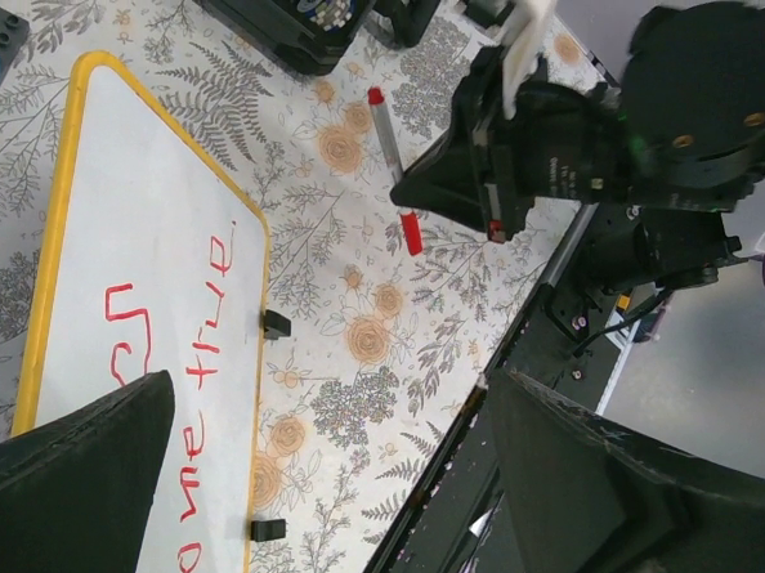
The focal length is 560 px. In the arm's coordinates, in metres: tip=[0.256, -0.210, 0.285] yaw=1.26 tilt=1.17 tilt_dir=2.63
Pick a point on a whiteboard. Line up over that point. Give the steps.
Whiteboard: at (148, 299)
Going straight down, the gripper lands at: (198, 423)
Gap right in the image: about -0.036 m
Gap up in the image: about 0.054 m
Image right, in the arm's axes = (cos(yaw), sin(yaw)) = (cos(1.26), sin(1.26)) = (0.306, 0.952)
Image up, in the arm's axes = (-sin(yaw), cos(yaw)) = (-0.952, 0.306)
Move = gap right * image right + gap up * image up = -0.036 * (0.306, 0.952) + 0.054 * (-0.952, 0.306) = (-0.062, -0.018) m
Target = tip + move = (0.256, -0.210) + (-0.062, -0.018) = (0.194, -0.228) m
Length of the move = sqrt((-0.062)^2 + (-0.018)^2) = 0.065 m
Lined up before the move (within 0.02 m)? 0.065 >= 0.02, so no
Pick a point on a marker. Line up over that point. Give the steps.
Marker: at (394, 164)
Going straight down, the gripper lands at: (198, 423)
Gap right in the image: about 0.117 m
Gap up in the image: about 0.177 m
Image right, in the arm's axes = (cos(yaw), sin(yaw)) = (cos(1.26), sin(1.26)) = (0.306, 0.952)
Image up, in the arm's axes = (-sin(yaw), cos(yaw)) = (-0.952, 0.306)
Move = gap right * image right + gap up * image up = 0.117 * (0.306, 0.952) + 0.177 * (-0.952, 0.306) = (-0.133, 0.166) m
Target = tip + move = (0.256, -0.210) + (-0.133, 0.166) = (0.123, -0.044) m
Length of the move = sqrt((-0.133)^2 + 0.166^2) = 0.213 m
Lined up before the move (within 0.02 m)? 0.213 >= 0.02, so no
